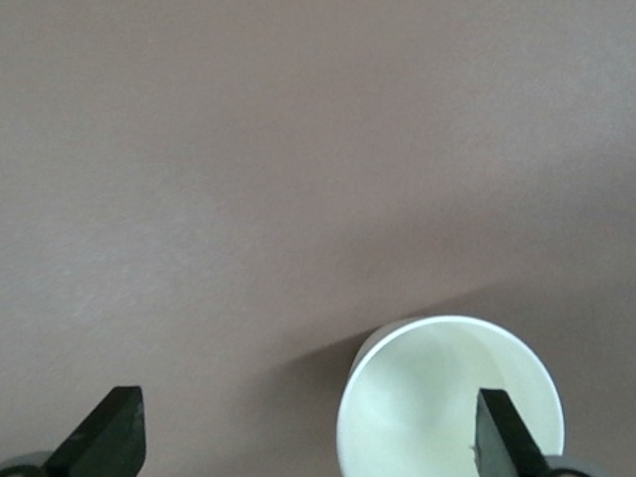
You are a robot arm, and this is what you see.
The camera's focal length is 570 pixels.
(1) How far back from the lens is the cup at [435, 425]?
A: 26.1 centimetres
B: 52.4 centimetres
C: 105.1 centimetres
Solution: A
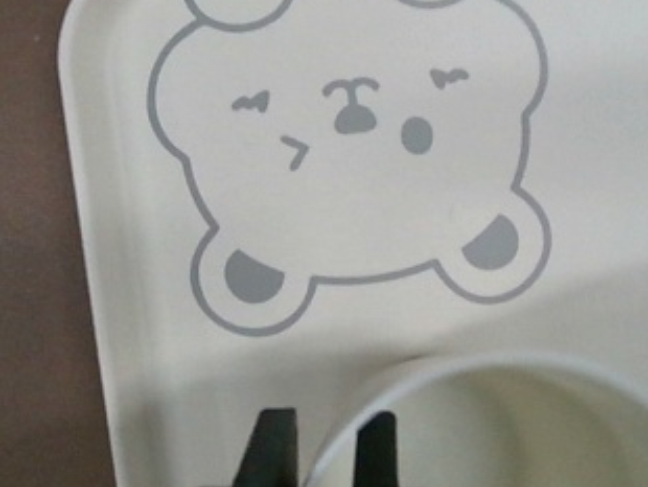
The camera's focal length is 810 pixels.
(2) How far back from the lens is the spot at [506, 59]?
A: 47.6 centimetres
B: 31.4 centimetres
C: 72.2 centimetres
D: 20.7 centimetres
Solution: D
